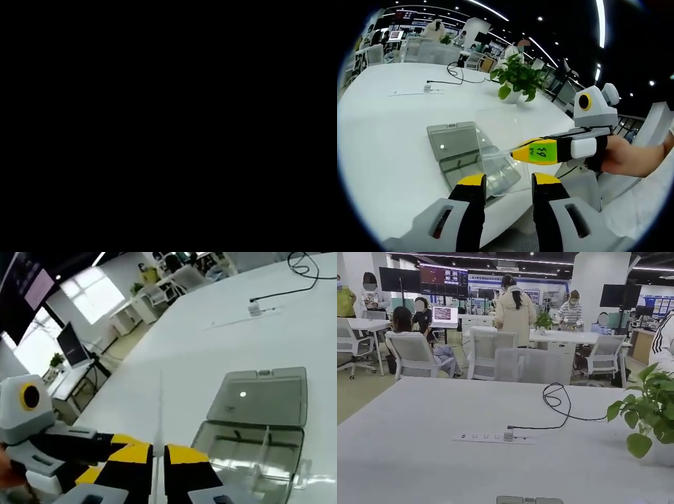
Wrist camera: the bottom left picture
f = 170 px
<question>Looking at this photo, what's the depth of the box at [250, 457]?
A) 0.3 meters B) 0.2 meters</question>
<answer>B) 0.2 meters</answer>
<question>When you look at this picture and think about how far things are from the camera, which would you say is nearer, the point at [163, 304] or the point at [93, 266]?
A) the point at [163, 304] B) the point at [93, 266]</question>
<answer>A) the point at [163, 304]</answer>
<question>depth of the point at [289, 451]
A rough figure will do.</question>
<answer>0.2 meters</answer>
